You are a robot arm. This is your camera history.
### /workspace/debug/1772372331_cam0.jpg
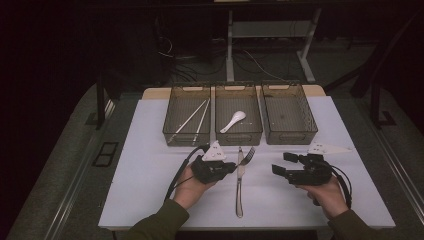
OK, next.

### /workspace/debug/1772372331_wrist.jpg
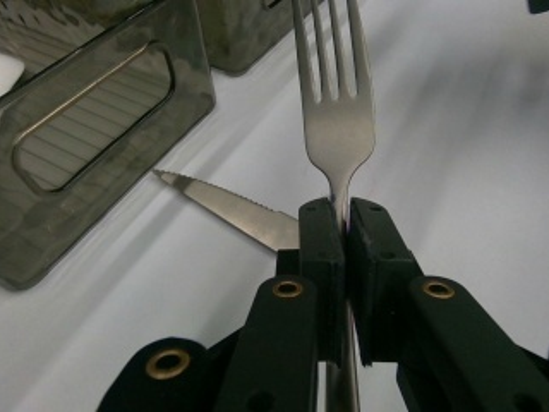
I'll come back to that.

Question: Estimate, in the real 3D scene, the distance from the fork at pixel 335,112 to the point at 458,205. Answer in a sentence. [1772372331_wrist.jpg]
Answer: I get 11.4cm.

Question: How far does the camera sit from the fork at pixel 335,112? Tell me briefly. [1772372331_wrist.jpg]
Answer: Looks like 11.6cm.

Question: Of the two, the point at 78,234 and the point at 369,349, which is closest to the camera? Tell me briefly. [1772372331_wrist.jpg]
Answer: Closer: the point at 369,349

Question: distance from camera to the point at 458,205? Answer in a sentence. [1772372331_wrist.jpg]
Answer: The camera is 19.2cm from the point at 458,205.

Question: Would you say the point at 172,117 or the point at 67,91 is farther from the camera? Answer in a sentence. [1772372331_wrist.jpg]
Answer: That would be the point at 172,117.

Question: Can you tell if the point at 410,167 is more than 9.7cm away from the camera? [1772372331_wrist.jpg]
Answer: yes

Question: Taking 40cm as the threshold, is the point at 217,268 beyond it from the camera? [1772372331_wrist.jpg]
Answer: no

